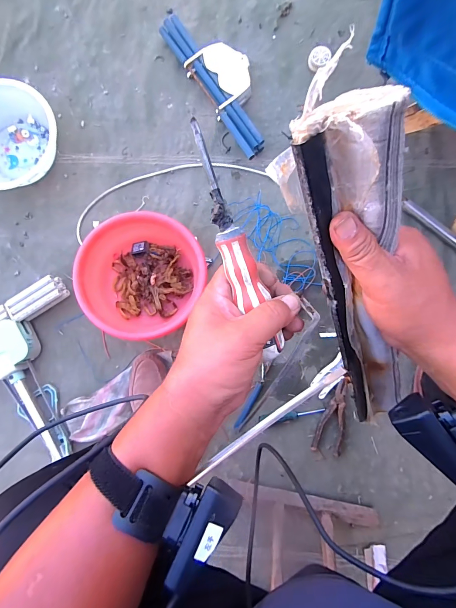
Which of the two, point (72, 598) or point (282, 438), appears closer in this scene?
point (72, 598)

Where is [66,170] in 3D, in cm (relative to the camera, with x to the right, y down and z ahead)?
(-38.8, -32.0, 74.8)

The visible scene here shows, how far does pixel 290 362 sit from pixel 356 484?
0.297 metres

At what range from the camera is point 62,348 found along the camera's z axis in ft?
2.419

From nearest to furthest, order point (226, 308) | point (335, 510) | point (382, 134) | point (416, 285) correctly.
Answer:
1. point (382, 134)
2. point (416, 285)
3. point (226, 308)
4. point (335, 510)

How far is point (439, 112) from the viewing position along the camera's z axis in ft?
1.412

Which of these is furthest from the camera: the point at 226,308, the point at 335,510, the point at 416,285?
the point at 335,510

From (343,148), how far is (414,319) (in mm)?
119

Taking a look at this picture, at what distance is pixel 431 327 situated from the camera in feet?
0.682

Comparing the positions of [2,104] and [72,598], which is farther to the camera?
[2,104]

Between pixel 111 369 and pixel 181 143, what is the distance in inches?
21.95

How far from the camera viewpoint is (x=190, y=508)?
0.229 meters

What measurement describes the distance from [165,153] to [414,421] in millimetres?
727

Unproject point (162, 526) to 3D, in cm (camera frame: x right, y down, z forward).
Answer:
(-4.5, 15.5, 21.7)

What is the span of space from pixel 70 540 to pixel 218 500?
9.8 centimetres

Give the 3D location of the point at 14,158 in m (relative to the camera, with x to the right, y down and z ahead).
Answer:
(-0.514, -0.351, 0.751)

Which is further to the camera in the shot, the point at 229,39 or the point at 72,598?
the point at 229,39

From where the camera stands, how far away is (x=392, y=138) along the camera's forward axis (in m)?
0.173

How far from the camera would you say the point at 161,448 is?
217 millimetres

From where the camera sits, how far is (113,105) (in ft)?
2.465

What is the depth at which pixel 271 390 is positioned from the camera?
2.301ft

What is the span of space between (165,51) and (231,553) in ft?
3.774

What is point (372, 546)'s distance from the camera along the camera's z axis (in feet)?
2.250
